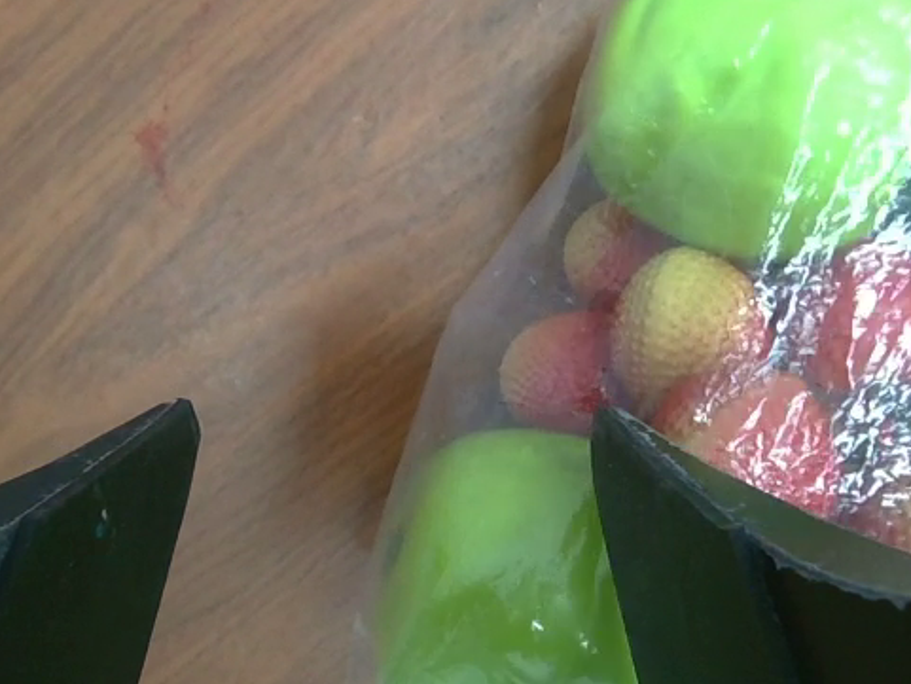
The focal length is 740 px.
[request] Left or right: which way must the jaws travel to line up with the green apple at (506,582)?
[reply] Right.
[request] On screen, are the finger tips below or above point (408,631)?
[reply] Above.
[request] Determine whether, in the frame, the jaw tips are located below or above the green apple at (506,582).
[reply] Above.
